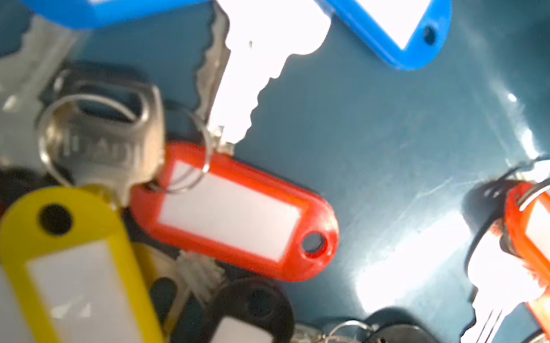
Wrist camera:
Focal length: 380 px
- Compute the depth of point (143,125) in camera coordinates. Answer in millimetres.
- around 85 mm
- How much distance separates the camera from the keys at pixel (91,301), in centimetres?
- around 8.4 cm
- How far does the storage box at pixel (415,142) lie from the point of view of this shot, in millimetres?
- around 92 mm
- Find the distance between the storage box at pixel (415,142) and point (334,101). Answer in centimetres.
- around 2.2 cm
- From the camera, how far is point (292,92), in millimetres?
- around 89 mm
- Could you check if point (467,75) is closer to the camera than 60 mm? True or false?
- false
